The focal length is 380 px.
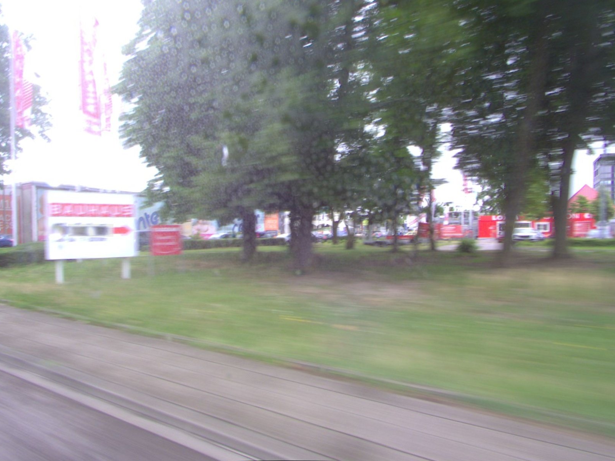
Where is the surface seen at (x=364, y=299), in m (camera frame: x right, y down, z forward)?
(1.19, 1.39, 8.04)

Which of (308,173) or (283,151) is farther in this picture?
(308,173)

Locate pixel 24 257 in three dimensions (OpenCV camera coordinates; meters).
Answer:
(-12.04, 1.11, 15.37)

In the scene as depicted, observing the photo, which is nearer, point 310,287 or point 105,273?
point 310,287

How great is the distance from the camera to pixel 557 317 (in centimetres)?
615

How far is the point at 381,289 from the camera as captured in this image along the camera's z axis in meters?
9.43

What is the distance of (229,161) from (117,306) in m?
4.99

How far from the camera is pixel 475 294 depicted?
8.77 metres

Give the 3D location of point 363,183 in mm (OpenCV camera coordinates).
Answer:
(1703, -1392, 11791)

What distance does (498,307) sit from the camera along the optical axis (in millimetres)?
7365

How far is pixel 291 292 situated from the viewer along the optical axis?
9184mm

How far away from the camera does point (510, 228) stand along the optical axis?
43.8ft

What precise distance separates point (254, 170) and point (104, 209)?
18.2 feet

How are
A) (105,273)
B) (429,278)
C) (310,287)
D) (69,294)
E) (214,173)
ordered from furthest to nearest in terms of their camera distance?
(105,273) > (429,278) > (214,173) > (310,287) > (69,294)

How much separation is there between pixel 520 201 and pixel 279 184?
898cm

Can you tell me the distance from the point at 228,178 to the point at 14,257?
12.0m

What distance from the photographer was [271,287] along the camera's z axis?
32.5 feet

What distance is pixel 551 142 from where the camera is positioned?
742 inches

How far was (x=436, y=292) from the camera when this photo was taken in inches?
357

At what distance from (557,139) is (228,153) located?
14.3 meters

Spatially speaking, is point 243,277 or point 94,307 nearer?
point 94,307

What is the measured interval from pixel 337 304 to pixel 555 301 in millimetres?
4448

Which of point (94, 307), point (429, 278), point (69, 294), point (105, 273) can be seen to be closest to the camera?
point (94, 307)
